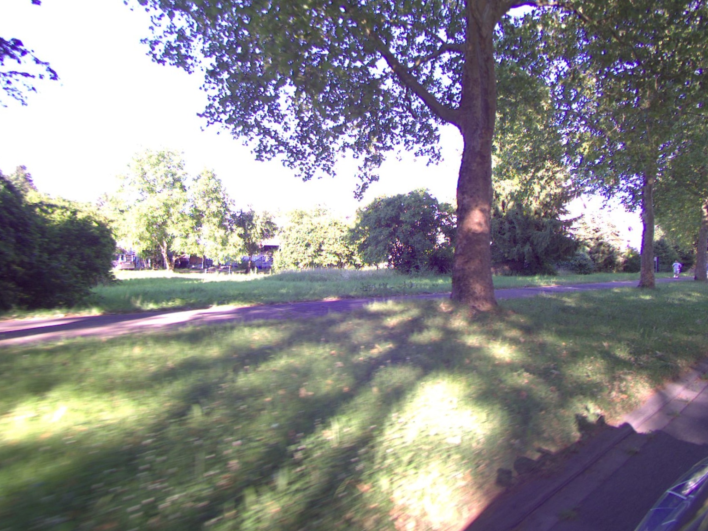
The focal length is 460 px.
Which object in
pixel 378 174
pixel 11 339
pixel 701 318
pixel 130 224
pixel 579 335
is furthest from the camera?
pixel 130 224

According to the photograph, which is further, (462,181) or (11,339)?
(462,181)

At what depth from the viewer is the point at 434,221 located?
3935 centimetres

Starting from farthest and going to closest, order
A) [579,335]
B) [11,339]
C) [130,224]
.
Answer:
[130,224] > [579,335] > [11,339]

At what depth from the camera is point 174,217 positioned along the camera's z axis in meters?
44.7

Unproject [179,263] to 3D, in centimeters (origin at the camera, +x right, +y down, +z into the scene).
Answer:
(-2424, -23, 6181)

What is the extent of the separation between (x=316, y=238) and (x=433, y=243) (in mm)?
18402

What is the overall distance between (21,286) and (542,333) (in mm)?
12633

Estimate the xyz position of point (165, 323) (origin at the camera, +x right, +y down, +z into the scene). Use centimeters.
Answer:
(-347, 102, 813)

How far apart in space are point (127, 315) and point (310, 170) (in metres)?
8.95

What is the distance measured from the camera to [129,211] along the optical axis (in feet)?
146

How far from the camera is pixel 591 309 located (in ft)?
39.2

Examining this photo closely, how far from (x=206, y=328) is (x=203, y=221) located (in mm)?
42565

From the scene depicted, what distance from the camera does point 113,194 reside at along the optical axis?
1814 inches

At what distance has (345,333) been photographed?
7.37 meters

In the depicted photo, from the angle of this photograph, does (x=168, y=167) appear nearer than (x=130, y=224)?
No

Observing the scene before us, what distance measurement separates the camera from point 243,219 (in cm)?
5401

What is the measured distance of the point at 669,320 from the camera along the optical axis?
10.8 m

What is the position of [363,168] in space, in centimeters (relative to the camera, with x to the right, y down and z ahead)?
(33, -334, 1649)

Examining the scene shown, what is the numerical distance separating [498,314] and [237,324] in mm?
5248

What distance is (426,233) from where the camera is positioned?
126 feet

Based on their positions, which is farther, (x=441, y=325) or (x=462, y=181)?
(x=462, y=181)

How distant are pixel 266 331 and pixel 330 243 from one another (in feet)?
144
